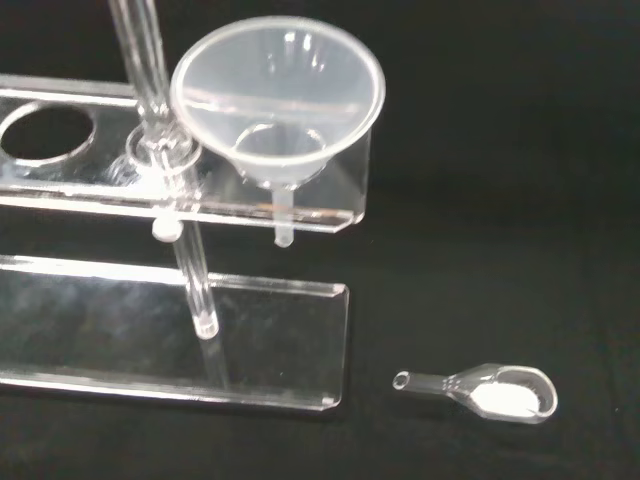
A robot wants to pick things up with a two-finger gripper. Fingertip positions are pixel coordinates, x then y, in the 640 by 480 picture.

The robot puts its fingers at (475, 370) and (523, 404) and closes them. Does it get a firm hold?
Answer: No

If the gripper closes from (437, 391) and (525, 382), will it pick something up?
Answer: No

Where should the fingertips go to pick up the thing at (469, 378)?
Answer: [[493, 417], [502, 359]]

